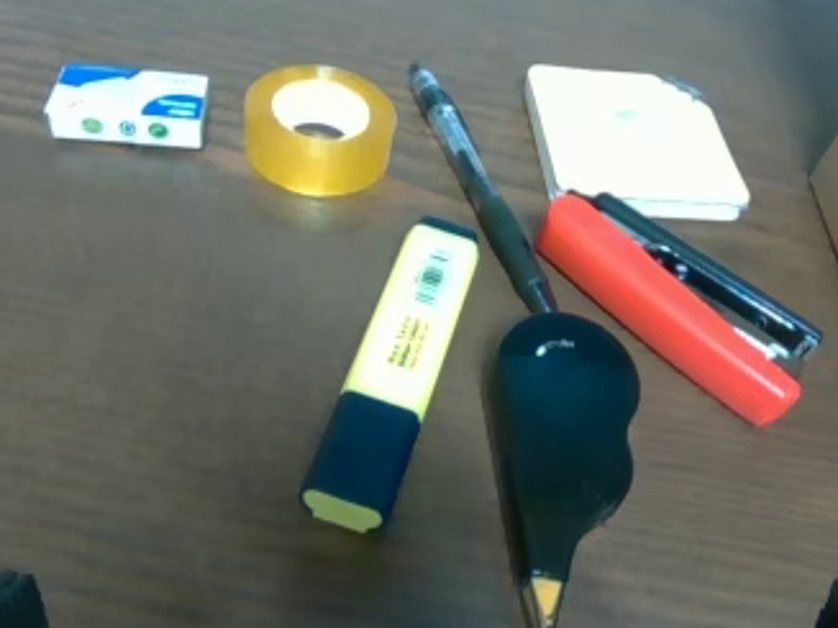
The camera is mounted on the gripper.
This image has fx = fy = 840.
- Hit the white eraser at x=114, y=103 from its right side, as seen in the image: would it move toward the picture's middle?
a. no
b. yes
- a
- Which side border of the image, left or right, has more space between it and the white eraser?
a. right
b. left
- a
